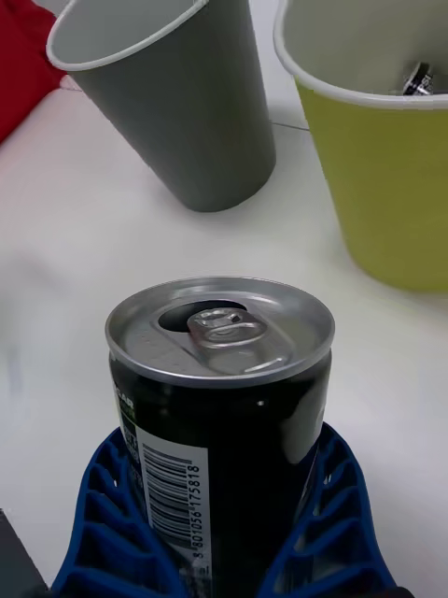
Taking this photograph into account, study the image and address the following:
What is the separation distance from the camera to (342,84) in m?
0.31

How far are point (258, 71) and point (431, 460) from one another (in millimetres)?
401

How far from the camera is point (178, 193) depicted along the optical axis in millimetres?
483

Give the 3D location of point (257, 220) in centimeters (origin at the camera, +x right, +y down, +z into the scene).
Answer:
(4.6, -10.1, 45.9)

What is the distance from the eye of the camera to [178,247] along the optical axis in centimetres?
48.5

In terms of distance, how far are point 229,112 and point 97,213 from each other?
295mm

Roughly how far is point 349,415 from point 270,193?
285 mm

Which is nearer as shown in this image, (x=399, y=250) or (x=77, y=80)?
(x=399, y=250)

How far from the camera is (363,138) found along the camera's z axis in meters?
0.20

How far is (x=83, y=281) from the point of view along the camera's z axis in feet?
1.70

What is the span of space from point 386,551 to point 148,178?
21.18 inches

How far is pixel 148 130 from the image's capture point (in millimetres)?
372

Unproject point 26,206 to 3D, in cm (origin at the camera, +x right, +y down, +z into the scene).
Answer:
(-35.1, -17.2, 66.0)

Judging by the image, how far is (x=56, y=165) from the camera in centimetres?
69.0

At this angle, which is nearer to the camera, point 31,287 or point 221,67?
point 221,67

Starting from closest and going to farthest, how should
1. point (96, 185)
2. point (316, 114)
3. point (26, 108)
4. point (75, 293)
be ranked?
point (316, 114) < point (75, 293) < point (96, 185) < point (26, 108)

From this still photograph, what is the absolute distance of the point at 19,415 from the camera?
0.45 metres
